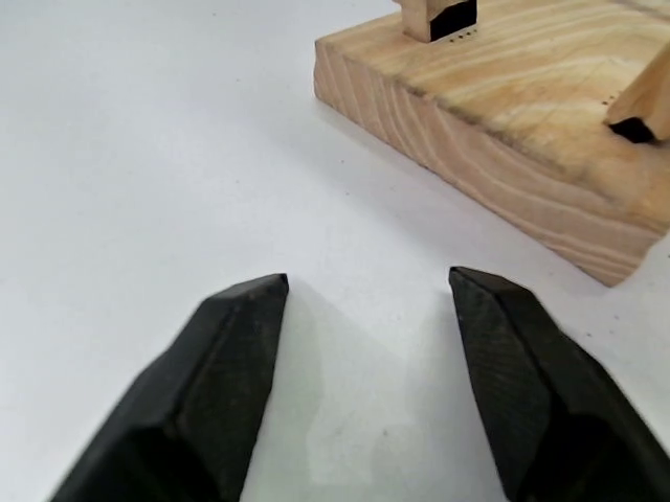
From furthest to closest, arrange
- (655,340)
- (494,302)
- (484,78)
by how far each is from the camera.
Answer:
(484,78)
(655,340)
(494,302)

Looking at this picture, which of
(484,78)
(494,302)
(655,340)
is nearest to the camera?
(494,302)

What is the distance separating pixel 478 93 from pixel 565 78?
0.121 ft

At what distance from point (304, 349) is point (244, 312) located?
0.092ft

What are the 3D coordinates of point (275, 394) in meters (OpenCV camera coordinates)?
(-0.021, 0.034, 0.084)

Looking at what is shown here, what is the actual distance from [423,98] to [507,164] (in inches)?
1.60

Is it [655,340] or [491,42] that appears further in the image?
[491,42]

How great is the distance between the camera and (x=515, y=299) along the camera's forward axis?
6.8 cm

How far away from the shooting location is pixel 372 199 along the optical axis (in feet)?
0.411

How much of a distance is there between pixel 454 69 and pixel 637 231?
3.53 inches

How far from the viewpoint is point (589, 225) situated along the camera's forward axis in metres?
0.096

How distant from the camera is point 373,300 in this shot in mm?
101

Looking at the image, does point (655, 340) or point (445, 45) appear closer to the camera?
point (655, 340)

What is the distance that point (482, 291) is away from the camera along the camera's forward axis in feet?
0.244

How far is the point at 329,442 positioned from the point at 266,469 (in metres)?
0.016

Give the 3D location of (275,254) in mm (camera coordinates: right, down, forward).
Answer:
(-27, -4, 110)

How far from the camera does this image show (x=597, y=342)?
0.302 feet

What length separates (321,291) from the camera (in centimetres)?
10.2

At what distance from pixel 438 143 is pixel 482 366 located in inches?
3.46

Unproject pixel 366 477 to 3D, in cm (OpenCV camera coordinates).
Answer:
(0.3, 5.0, 7.5)

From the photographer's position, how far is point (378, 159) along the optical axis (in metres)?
0.139

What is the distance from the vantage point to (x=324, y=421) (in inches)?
3.19

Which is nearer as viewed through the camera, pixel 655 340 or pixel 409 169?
pixel 655 340
